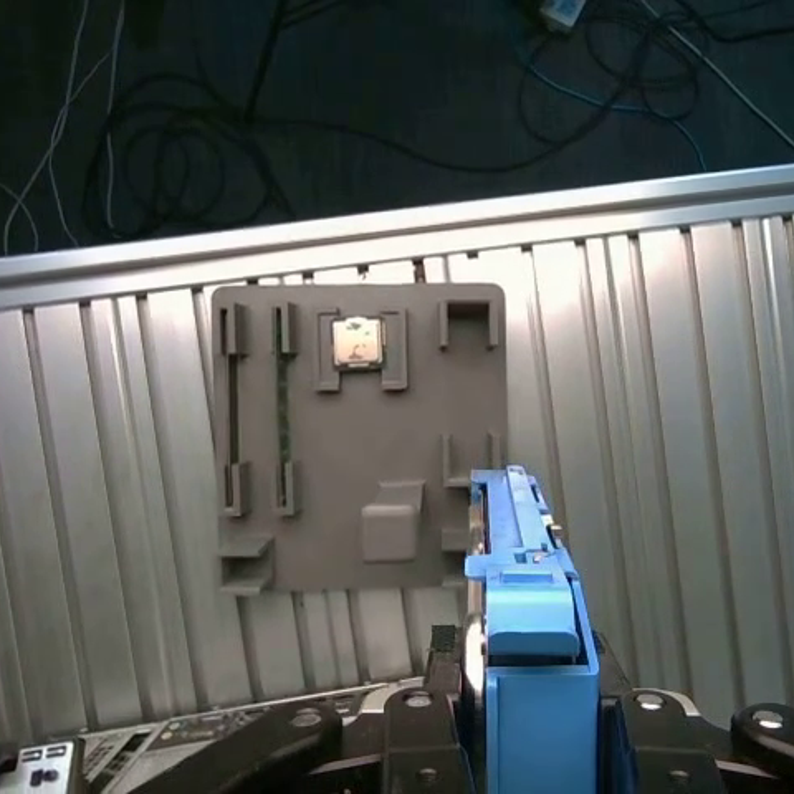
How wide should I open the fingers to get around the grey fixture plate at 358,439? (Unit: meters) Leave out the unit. 0.205
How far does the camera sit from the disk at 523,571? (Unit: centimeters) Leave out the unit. 12.4
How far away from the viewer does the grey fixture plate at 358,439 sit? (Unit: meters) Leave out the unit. 0.464
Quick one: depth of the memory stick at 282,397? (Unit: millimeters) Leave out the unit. 455
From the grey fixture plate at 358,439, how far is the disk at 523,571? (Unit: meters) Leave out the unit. 0.353
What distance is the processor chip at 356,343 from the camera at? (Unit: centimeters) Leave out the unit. 45.2
